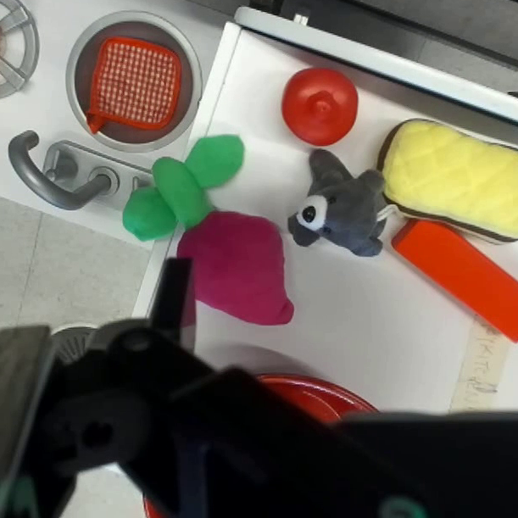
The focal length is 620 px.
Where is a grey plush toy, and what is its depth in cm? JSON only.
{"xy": [343, 215], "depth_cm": 31.3}
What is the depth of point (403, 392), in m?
0.391
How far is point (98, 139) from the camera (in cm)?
76.3
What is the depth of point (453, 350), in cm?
38.3
